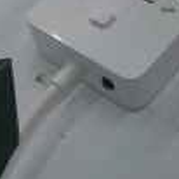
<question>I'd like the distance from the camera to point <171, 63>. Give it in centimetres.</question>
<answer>around 21.1 cm</answer>
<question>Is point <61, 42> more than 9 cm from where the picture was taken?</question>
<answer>yes</answer>
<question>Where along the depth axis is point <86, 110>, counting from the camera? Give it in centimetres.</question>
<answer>around 21.8 cm</answer>
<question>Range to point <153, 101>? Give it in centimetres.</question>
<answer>around 21.4 cm</answer>
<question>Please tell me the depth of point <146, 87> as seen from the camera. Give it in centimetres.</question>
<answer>around 20.2 cm</answer>
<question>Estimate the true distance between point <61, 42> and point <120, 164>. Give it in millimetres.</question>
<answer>around 74 mm</answer>
